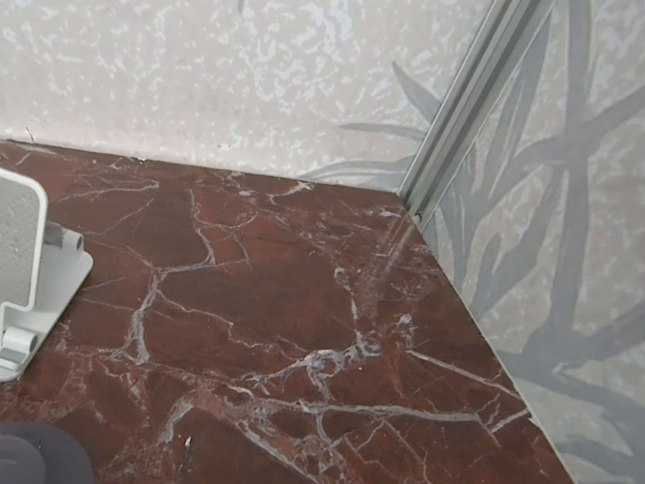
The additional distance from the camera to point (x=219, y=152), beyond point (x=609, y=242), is ten centimetres.
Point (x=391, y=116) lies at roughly fifty-five centimetres from the camera.
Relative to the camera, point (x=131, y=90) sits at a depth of forty-five centimetres.
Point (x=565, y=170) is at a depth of forty-five centimetres.
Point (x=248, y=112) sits fifty centimetres from the camera.
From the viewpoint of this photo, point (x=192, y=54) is forty-five centimetres away.
